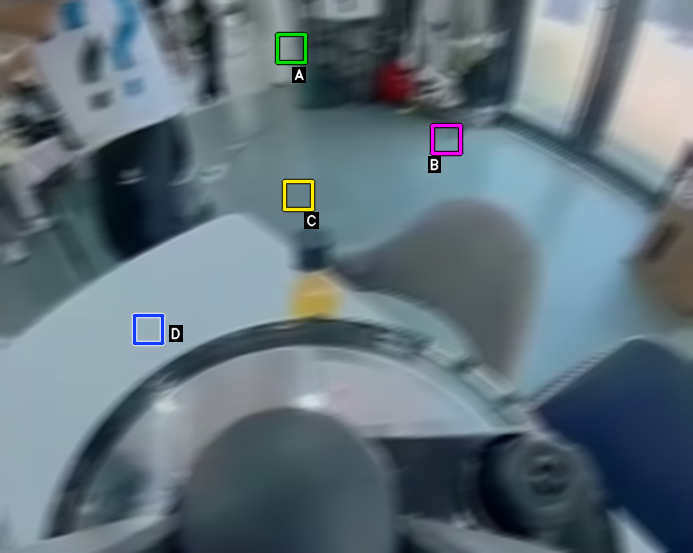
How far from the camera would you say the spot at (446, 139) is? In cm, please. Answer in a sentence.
I'd say 307 centimeters.

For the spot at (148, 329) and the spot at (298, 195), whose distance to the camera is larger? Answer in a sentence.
The spot at (298, 195) is further.

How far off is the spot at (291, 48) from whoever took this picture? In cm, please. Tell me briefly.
Depth: 394 centimeters.

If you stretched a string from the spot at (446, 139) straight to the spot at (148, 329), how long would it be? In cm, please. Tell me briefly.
308 centimeters or so.

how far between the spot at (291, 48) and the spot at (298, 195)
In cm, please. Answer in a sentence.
My estimate is 266 centimeters.

